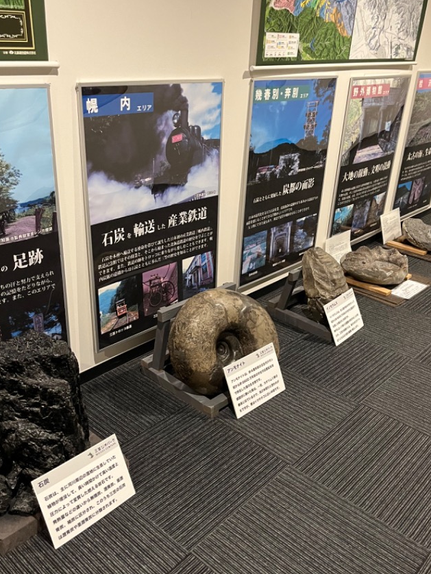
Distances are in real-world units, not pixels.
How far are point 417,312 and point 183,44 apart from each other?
214cm

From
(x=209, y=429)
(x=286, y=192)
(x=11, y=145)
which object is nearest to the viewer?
(x=11, y=145)

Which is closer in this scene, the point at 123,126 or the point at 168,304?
the point at 123,126

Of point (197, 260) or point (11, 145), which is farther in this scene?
point (197, 260)

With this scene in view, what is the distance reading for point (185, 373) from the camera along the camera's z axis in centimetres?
235

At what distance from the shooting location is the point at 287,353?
114 inches

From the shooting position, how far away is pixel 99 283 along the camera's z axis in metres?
2.41

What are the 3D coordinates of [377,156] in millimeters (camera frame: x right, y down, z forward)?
(1203, -971, 3987)

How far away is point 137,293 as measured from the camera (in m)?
2.59

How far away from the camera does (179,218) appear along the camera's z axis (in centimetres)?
265

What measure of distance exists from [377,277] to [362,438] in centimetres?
153

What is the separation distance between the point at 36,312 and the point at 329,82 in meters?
2.21

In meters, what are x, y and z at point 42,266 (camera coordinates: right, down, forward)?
(-0.70, -0.08, 2.17)

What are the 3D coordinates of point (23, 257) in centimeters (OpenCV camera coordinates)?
(-75, -11, 209)

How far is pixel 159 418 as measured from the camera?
2370 mm

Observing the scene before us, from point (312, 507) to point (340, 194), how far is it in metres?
2.38

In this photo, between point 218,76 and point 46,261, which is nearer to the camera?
point 46,261

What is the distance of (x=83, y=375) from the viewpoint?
2584mm

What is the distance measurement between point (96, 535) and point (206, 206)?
1.62 metres

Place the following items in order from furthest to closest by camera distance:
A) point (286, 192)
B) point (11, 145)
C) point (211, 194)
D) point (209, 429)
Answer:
point (286, 192)
point (211, 194)
point (209, 429)
point (11, 145)

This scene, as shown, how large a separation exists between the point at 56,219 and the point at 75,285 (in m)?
0.34

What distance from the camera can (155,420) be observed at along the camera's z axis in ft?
7.75

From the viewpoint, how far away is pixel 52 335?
2317 mm
